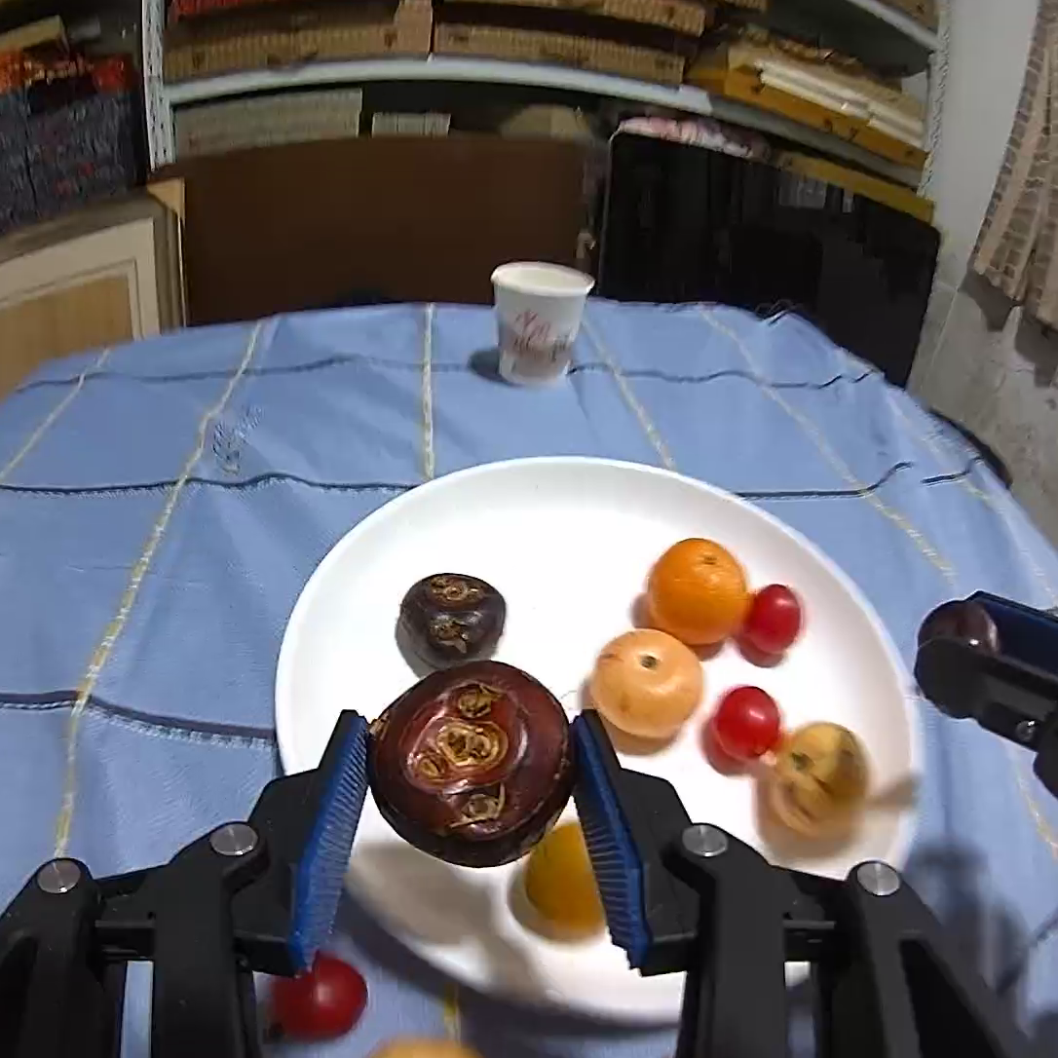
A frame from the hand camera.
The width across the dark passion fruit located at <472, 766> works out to 37 mm.
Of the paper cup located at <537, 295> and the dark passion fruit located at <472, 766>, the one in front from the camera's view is the dark passion fruit.
